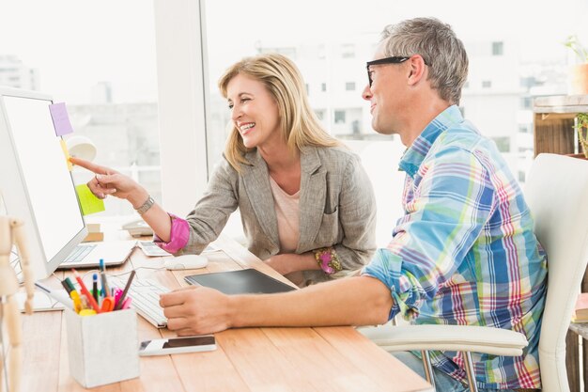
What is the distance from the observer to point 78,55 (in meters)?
3.07

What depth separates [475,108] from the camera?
327cm

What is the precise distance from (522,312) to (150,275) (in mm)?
874

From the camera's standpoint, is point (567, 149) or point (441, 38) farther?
point (567, 149)

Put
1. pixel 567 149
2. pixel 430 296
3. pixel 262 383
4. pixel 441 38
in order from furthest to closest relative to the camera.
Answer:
pixel 567 149, pixel 441 38, pixel 430 296, pixel 262 383

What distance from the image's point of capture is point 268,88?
217 cm

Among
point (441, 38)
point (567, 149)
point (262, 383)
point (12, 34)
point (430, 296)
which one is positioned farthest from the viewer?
point (12, 34)

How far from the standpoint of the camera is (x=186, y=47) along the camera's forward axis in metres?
3.17

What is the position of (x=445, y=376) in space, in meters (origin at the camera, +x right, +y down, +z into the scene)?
(0.31, 0.37, 1.38)

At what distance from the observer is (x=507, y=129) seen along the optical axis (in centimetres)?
329

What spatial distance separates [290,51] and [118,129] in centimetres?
92

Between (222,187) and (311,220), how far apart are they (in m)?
0.31

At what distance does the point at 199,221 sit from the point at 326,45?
1521 millimetres

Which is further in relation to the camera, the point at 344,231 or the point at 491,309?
the point at 344,231

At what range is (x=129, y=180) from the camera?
1.84m

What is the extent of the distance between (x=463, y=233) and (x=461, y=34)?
226 centimetres

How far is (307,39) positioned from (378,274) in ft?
7.35

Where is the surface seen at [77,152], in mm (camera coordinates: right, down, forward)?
(-755, -151, 2316)

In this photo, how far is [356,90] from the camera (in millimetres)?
3293

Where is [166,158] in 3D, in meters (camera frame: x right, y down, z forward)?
(-0.62, -0.18, 3.21)

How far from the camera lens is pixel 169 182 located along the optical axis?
3.22 m

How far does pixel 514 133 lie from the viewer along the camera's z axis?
330 centimetres
